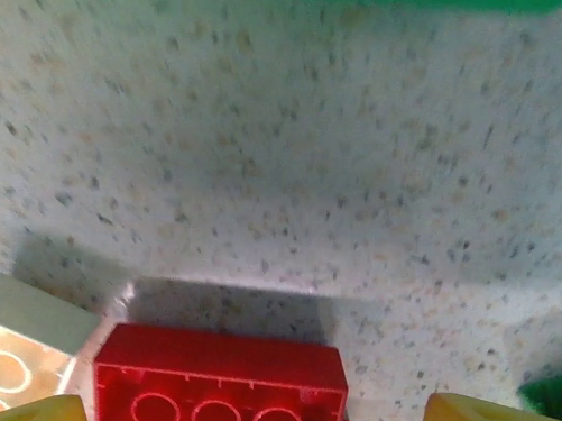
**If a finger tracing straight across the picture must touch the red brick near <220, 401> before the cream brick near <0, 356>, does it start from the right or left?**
right

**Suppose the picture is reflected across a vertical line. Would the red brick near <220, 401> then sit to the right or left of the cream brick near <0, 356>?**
left

